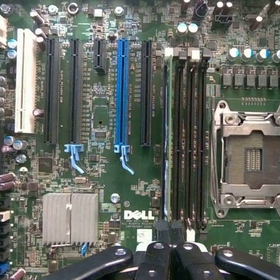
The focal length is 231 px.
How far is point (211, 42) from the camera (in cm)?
20.6
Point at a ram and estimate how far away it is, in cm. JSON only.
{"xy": [169, 140], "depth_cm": 19.1}
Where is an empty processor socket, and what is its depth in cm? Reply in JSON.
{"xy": [254, 154], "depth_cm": 20.3}
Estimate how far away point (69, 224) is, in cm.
19.4
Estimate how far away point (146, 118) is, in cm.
20.0
